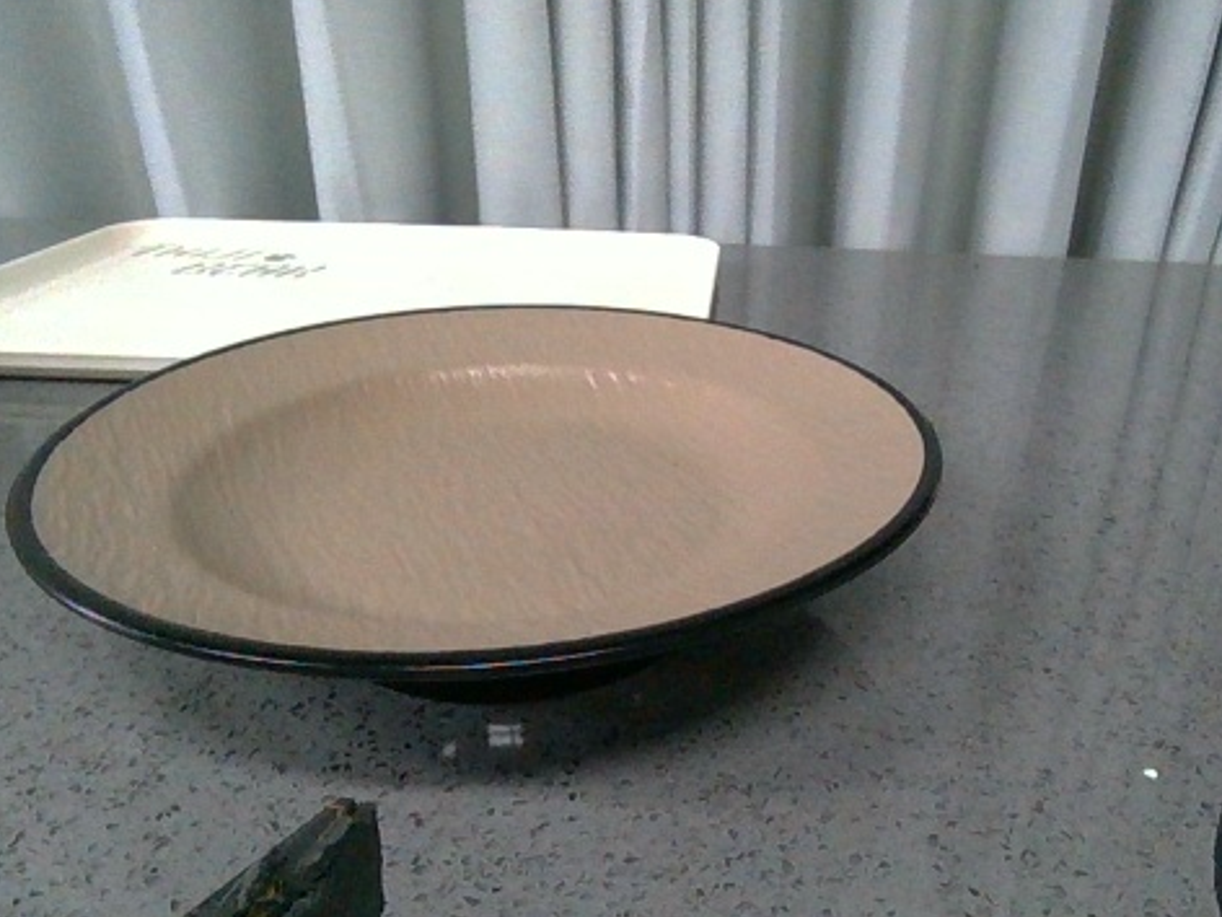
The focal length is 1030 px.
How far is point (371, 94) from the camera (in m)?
0.659
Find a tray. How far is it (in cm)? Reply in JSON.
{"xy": [278, 278], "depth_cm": 59.2}
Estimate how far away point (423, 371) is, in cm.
33.4
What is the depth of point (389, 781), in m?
0.220
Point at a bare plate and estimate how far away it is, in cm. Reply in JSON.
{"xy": [485, 472], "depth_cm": 30.8}
